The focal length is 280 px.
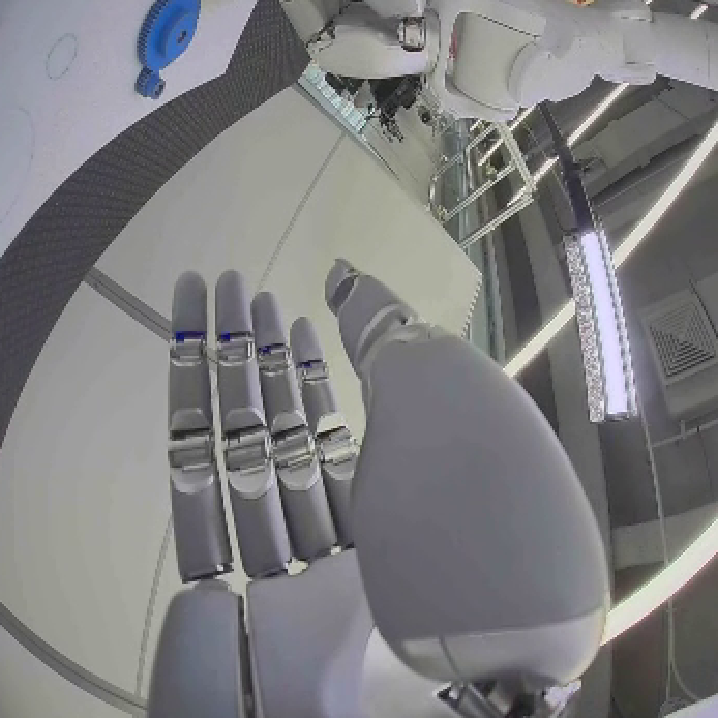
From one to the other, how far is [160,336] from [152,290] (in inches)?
7.32

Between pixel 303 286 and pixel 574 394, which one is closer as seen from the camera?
pixel 303 286

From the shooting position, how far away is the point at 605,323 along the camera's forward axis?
471 millimetres

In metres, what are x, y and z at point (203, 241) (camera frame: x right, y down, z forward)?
(-0.616, -0.374, 0.995)

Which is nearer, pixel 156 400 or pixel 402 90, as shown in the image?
pixel 156 400

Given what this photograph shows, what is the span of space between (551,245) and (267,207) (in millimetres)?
2788

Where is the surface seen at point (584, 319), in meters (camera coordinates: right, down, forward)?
(0.518, -0.082, 0.515)

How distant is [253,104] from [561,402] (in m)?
2.938

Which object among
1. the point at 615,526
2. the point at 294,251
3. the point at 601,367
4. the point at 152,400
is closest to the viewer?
the point at 601,367

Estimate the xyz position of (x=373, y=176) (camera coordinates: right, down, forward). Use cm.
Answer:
(5.6, -70.1, 125.1)

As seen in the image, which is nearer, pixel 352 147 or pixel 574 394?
pixel 352 147

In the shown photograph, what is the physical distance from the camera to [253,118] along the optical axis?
3.390 feet

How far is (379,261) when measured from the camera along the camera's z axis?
50.68 inches

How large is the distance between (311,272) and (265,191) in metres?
0.343

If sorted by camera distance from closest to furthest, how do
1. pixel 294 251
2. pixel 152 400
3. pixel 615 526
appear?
pixel 152 400 → pixel 294 251 → pixel 615 526

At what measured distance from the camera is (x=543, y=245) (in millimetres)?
2533

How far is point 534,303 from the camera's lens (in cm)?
254.2

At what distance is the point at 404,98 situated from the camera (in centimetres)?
163.5

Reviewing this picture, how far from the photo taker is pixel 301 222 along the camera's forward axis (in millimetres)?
1153

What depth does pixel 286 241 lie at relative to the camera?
3.724 ft

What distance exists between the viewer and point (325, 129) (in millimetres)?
1162

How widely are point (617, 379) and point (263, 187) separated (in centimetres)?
129.8

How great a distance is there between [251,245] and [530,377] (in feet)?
9.025
